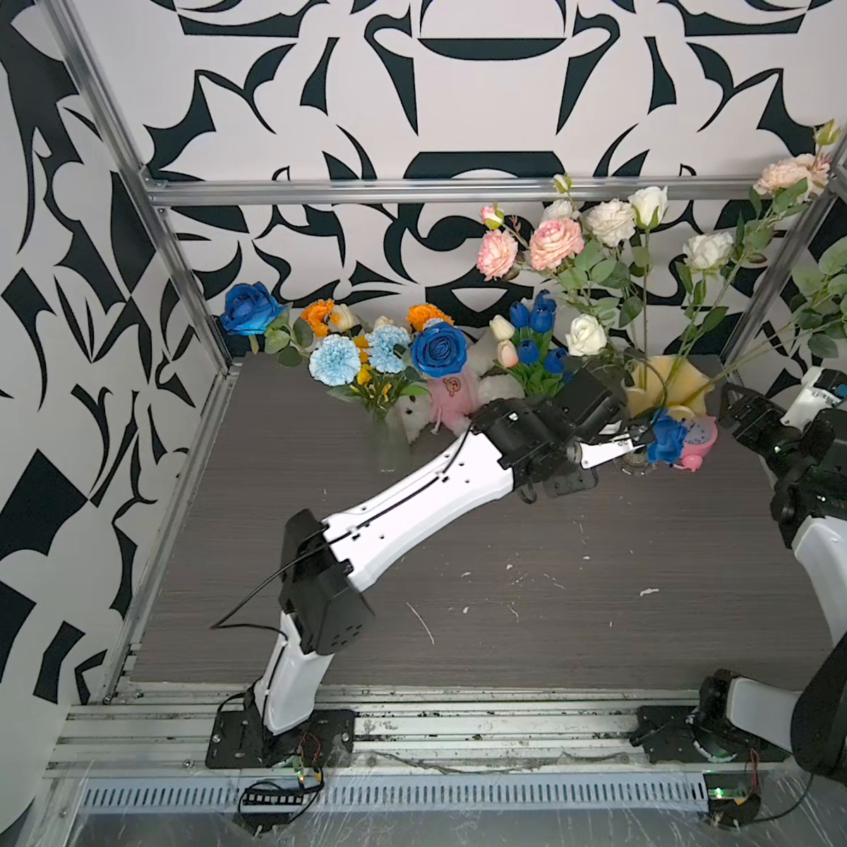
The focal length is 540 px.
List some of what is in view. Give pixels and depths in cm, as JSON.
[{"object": "clear glass vase", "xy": [387, 457], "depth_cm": 100.4}]
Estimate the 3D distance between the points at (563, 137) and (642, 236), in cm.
22.1
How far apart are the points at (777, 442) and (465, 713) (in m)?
0.580
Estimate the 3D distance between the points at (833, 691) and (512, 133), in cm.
86.0
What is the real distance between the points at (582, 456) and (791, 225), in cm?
73.4
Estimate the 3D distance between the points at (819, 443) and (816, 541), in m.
0.130
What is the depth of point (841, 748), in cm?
42.0
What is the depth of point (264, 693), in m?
0.617
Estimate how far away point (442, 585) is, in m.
0.906
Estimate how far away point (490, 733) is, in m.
0.761
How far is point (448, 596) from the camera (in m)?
0.890
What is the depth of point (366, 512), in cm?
48.8
